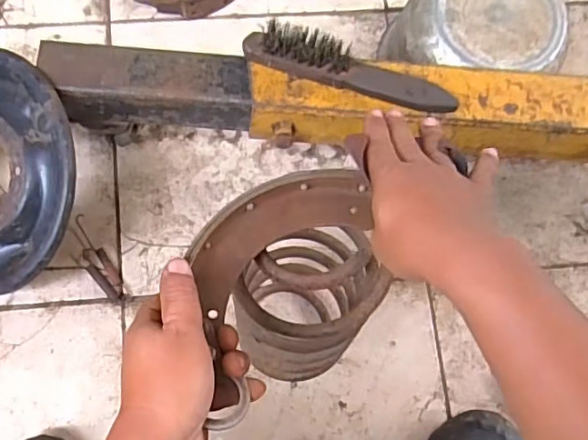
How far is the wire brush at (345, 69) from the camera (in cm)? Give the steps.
Edge pixels: (243, 39), (455, 97)
Physical size across the view ≈ 23.6 cm
Size in the image = √((455 - 243)² + (97 - 39)²) = 220 px
Focal length ≈ 570 px
Depth = focal length × physical size / size in the image = 570 × 23.6 / 220 = 61.1 cm
